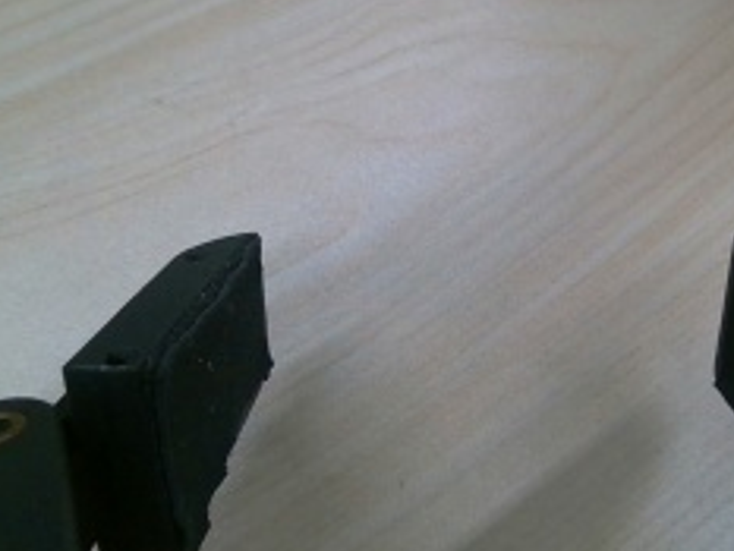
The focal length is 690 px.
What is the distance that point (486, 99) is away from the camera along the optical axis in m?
0.136

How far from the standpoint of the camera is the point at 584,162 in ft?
0.426

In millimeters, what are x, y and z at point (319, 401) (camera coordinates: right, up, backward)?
(-7, -20, -114)

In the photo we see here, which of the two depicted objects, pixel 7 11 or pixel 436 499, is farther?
pixel 7 11

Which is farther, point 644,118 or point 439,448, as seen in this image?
point 644,118

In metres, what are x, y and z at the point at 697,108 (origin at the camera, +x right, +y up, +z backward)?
(0.069, 0.035, -0.134)

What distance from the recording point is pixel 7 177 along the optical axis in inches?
5.19

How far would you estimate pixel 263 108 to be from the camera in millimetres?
136

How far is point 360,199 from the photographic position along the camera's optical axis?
12.8cm

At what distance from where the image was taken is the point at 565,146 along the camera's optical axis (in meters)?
0.131

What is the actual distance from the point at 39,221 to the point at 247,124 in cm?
4.1

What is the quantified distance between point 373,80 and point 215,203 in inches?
1.59

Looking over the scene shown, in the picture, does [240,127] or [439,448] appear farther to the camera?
[240,127]

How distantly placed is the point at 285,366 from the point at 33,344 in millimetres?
42

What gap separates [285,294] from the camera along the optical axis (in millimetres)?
121

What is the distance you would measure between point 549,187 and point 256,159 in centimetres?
5.6

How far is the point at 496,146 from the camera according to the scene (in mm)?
132

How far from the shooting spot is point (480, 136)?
13.3cm

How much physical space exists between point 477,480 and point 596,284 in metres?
0.041

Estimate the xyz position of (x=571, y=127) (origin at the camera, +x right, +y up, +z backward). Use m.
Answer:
(0.041, 0.030, -0.133)

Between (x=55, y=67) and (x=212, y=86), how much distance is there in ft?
0.104
